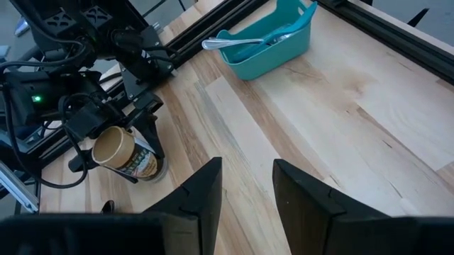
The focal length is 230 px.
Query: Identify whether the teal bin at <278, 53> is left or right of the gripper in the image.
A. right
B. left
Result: A. right
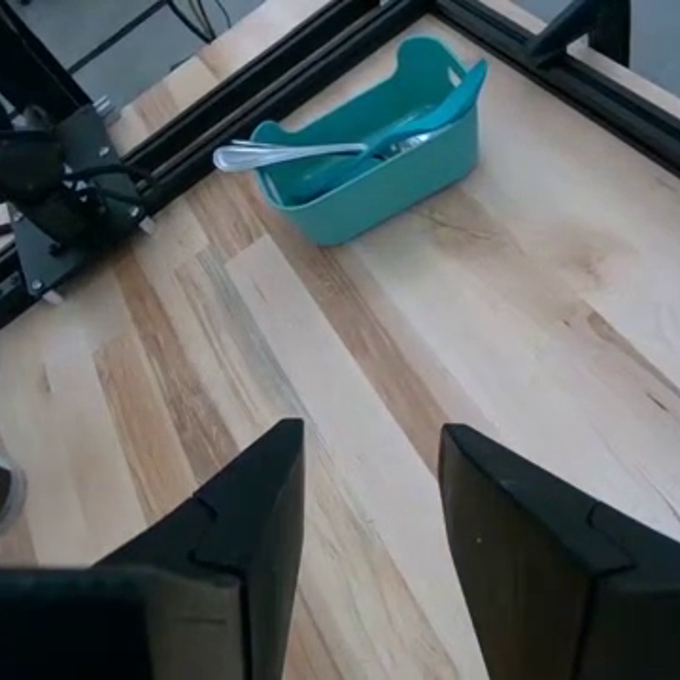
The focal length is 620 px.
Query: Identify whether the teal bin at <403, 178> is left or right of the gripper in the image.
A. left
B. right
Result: B. right
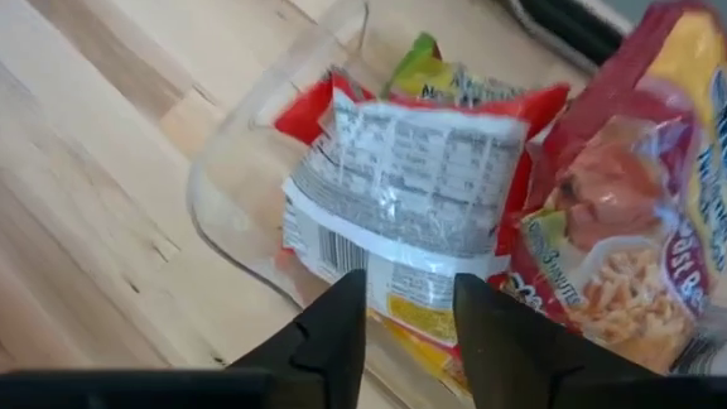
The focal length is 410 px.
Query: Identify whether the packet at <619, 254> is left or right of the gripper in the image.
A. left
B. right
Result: B. right
